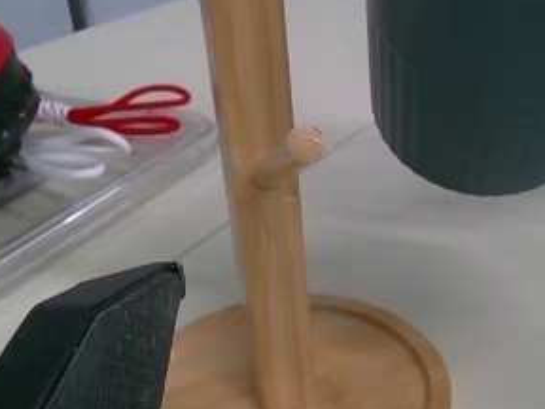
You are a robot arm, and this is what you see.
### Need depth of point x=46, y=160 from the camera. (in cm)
47.4 cm

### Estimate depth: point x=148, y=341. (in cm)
9.1 cm

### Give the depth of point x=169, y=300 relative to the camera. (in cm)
10.1 cm

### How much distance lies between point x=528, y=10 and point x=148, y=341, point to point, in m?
0.124 m

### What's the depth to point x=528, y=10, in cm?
17.0 cm

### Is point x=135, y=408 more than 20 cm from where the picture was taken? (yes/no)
no

